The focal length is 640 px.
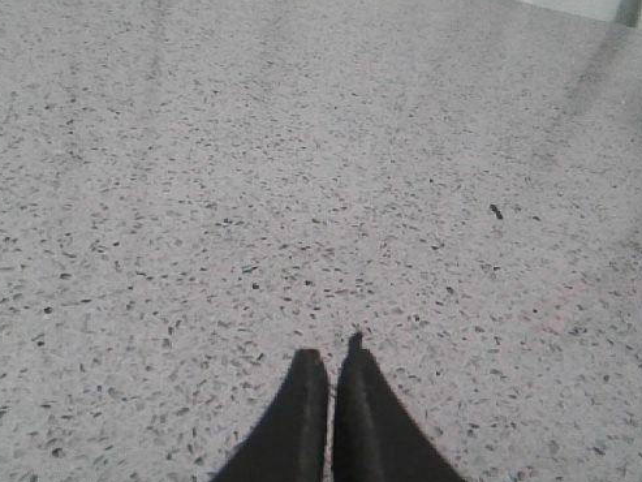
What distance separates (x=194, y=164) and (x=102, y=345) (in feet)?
0.311

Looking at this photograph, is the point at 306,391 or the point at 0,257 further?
the point at 0,257

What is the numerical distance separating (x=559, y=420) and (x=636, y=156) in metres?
0.209

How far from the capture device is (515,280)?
0.748 feet

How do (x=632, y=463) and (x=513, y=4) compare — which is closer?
(x=632, y=463)

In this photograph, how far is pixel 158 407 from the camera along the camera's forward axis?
0.158 m

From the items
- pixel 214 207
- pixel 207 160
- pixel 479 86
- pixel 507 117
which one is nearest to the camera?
pixel 214 207

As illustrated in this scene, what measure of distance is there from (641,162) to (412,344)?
0.211 metres

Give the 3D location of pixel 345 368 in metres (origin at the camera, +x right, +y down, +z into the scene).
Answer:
(0.004, 0.020, 0.104)

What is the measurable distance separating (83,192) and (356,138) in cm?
12.3

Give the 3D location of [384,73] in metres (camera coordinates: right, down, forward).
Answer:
(0.036, -0.095, 0.360)

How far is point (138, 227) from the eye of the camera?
20.9cm

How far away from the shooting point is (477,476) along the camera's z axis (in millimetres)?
161

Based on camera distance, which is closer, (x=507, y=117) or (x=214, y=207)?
(x=214, y=207)

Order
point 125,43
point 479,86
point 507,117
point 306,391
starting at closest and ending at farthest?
point 306,391, point 125,43, point 507,117, point 479,86

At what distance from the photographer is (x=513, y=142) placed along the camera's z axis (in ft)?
1.054

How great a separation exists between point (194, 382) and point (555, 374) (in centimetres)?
10.7

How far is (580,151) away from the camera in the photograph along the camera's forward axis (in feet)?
1.081

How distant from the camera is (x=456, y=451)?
16.6 centimetres

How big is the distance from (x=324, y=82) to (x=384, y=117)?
0.041m

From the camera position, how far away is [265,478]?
74 mm

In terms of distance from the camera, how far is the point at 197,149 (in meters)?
0.254

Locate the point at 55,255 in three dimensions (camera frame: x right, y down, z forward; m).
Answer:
(-0.078, 0.004, 0.192)
